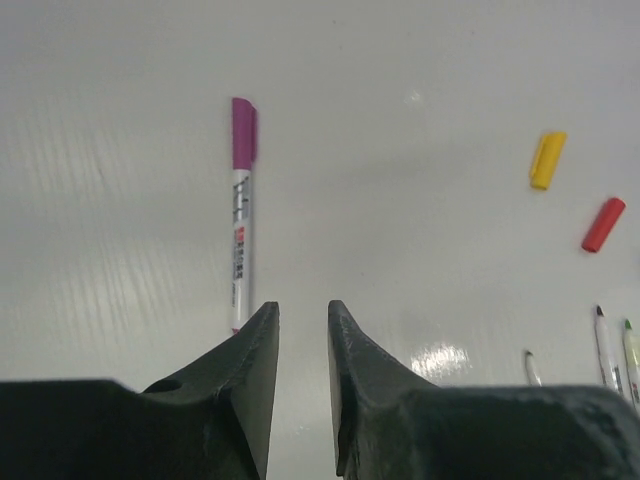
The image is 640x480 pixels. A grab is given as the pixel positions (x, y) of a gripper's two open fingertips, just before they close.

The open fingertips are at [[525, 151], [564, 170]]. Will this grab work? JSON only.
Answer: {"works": true}

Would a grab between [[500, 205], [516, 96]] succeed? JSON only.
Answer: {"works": false, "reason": "misses"}

